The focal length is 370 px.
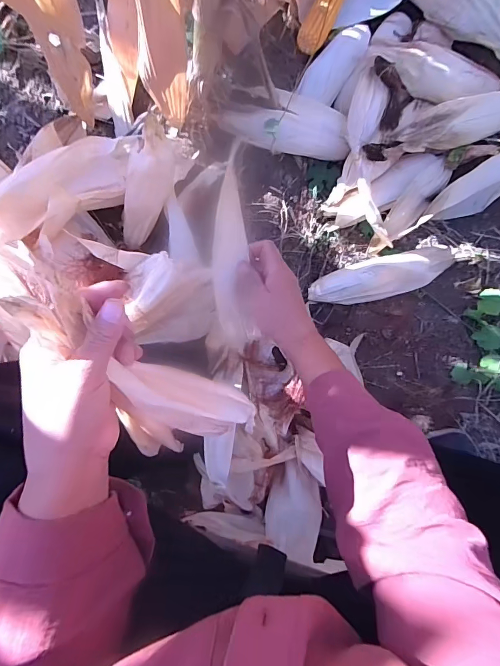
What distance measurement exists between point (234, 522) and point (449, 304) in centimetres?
51.9

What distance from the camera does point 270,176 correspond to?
65.3 cm

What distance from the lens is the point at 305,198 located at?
2.197 feet

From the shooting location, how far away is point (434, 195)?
61.4cm

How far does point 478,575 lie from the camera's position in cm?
27.2

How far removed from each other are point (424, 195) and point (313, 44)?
31.9cm

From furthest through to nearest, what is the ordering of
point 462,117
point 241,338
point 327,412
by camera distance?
point 462,117, point 241,338, point 327,412

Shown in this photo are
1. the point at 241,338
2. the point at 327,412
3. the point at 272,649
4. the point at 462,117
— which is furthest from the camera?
the point at 462,117

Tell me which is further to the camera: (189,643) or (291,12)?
(291,12)

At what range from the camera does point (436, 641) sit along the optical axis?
24.1 cm

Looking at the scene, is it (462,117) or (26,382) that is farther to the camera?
(462,117)

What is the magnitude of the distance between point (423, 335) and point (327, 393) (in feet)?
1.182

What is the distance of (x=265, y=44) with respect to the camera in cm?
61.7

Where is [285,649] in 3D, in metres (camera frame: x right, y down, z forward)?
(0.021, 0.191, 0.233)

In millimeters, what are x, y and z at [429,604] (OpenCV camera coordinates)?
(122, 184, 261)

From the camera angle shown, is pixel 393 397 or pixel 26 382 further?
pixel 393 397

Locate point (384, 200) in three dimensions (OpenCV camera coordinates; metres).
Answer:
(0.228, -0.226, 0.620)

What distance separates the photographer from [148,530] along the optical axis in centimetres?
31.7

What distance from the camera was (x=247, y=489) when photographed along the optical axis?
0.575 metres

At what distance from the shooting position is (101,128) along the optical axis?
0.588 m

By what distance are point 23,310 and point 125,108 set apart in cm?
49.5

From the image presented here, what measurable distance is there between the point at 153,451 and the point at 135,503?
0.239 ft

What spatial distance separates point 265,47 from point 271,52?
0.013 meters
